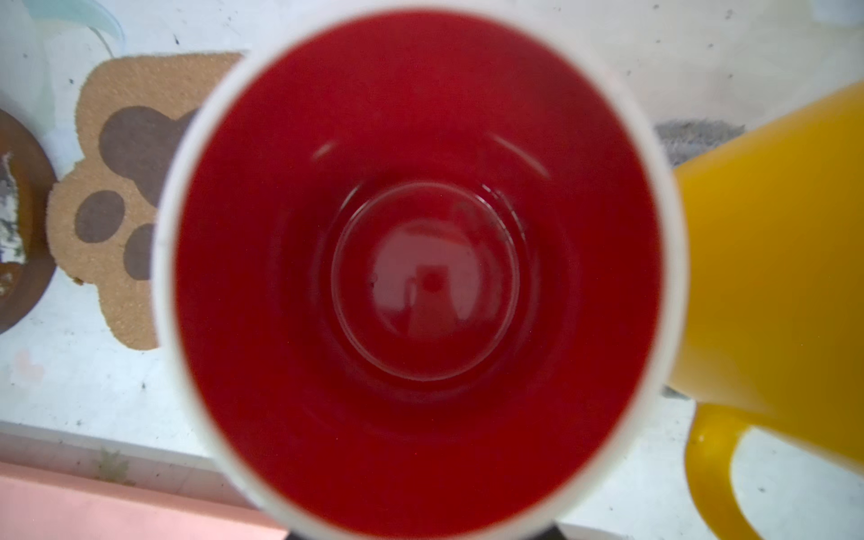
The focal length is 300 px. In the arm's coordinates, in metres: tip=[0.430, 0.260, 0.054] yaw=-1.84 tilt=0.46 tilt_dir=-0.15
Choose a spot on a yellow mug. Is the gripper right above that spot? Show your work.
Yellow mug: pixel (769, 366)
Spot straight below the gripper: (425, 407)
Offset right in the image: about 0.073 m
Offset up in the image: about 0.035 m
Image right, in the arm's axes = (cos(yaw), sin(yaw)) = (cos(-1.84), sin(-1.84)) = (-0.266, -0.964)
Image up, in the arm's axes = (-sin(yaw), cos(yaw)) = (0.964, -0.266)
Move = offset right * image right + offset up * image up = 0.073 * (-0.266, -0.964) + 0.035 * (0.964, -0.266) = (0.014, -0.080) m
New position = tip + move = (0.430, 0.260) + (0.014, -0.080) = (0.444, 0.180) m
Length of the move = sqrt(0.014^2 + (-0.080)^2) = 0.081 m
Lined up (within 0.02 m)? 0.081 >= 0.02, so no
